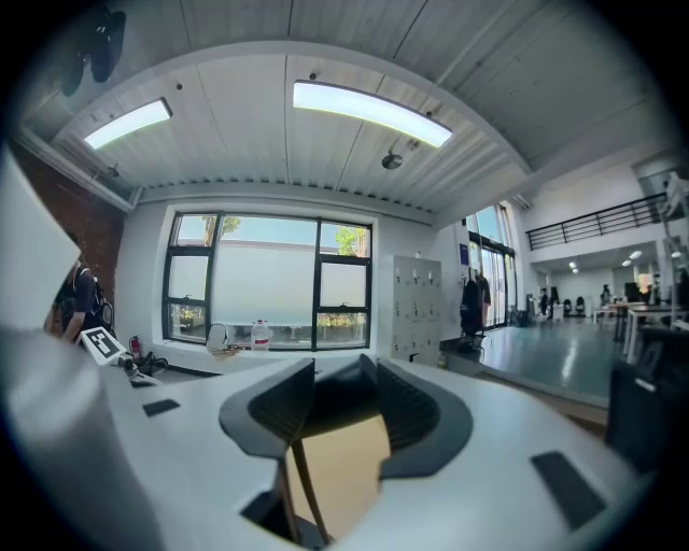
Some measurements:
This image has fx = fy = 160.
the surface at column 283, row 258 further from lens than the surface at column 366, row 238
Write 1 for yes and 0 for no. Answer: 0
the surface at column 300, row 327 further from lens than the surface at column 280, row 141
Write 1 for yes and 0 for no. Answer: 1
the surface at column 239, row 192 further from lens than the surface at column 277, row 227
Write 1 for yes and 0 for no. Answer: 0
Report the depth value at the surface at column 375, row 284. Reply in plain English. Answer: Looks like 8.6 feet.
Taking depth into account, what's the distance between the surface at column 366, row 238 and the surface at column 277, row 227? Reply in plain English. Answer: About 5.1 feet apart.
